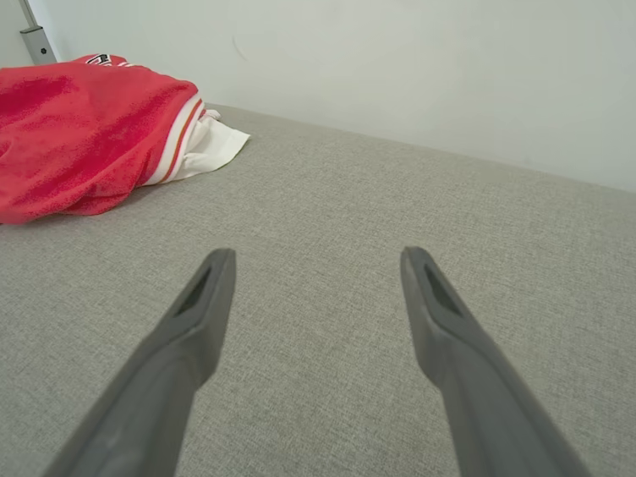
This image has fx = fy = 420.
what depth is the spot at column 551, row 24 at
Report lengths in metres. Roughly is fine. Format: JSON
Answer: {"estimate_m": 0.39}
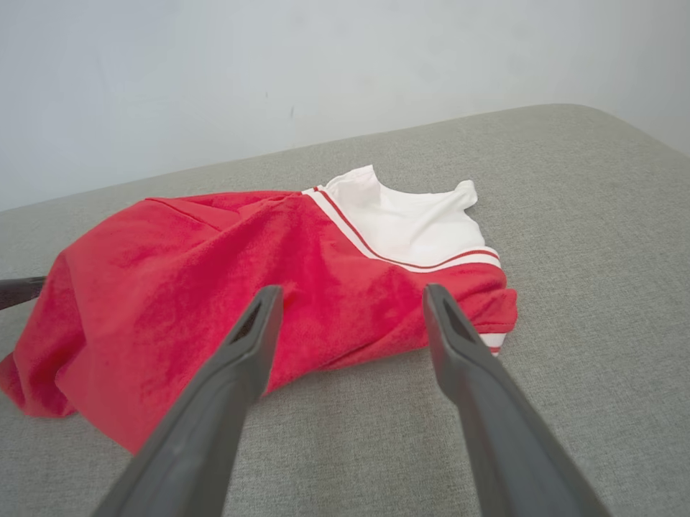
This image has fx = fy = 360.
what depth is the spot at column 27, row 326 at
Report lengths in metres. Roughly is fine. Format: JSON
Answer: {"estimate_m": 0.20}
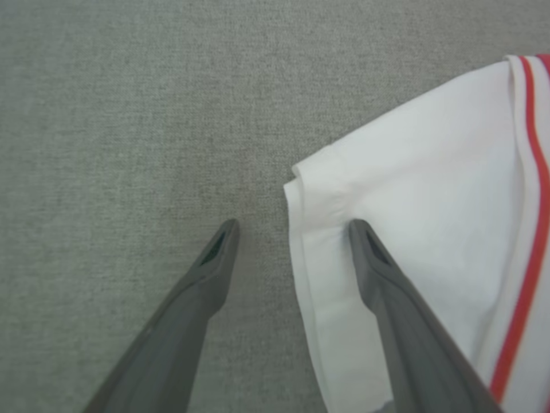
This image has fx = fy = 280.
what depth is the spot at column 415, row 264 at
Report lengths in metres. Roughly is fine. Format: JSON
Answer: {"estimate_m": 0.10}
